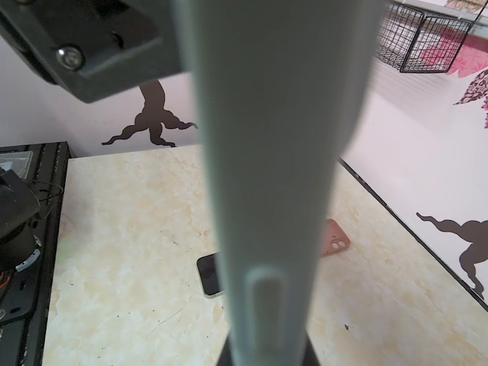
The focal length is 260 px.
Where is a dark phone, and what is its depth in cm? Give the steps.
Pixel: (206, 262)
Edge pixels: (205, 256), (212, 296)
Span in pixels = sqrt((212 - 205)**2 + (296 - 256)**2) = 41 px
Real span ~ 6.6 cm
Depth = focal length * real span / span in pixels = 260 * 6.6 / 41 = 41.9 cm
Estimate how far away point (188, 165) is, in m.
0.663
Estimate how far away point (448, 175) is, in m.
0.582
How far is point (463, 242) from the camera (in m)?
0.569
